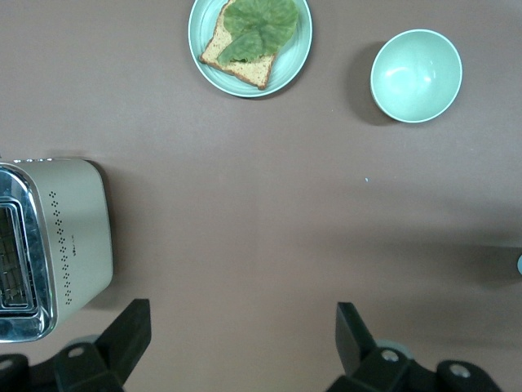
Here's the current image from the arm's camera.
Query: Estimate the distance between the fingertips and the toaster seen at column 49, row 244.
Result: approx. 38.0 centimeters
